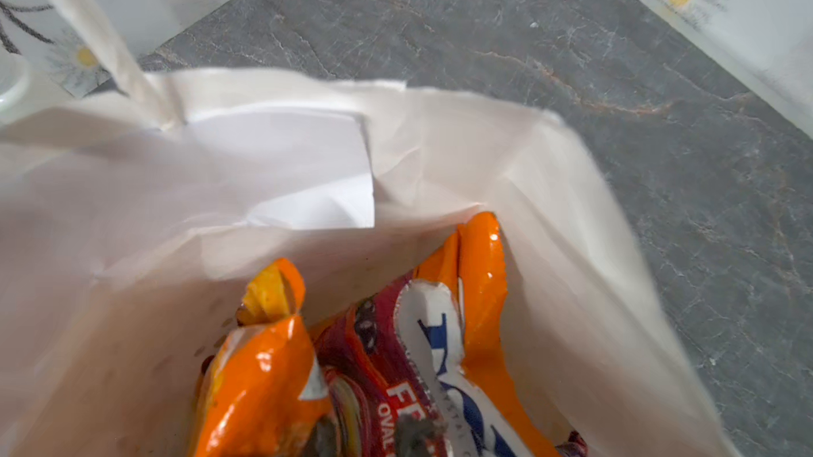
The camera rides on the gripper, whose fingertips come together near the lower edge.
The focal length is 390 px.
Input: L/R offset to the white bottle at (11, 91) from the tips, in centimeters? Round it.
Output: Just about 27cm to the left.
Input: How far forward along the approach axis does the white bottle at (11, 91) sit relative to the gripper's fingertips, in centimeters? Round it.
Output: Approximately 25cm.
